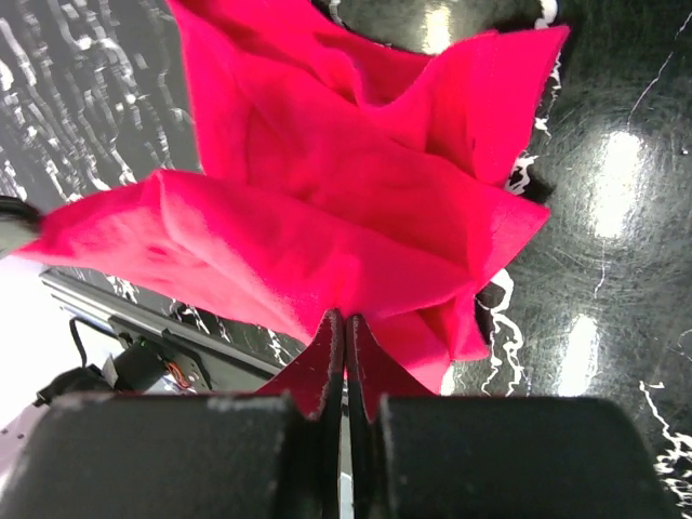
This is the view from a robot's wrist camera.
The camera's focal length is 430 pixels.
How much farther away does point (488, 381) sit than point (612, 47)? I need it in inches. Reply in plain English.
Relative to point (612, 47), point (488, 381) is further back by 5.3in.
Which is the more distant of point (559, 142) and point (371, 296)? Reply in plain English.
Ranking point (559, 142) and point (371, 296) by depth, the farther comes out as point (559, 142).
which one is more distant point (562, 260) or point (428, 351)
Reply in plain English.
Of point (562, 260) and point (428, 351), the one farther from the camera is point (562, 260).
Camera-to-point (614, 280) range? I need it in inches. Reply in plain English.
Looking through the camera, point (614, 280) is about 8.1in away.
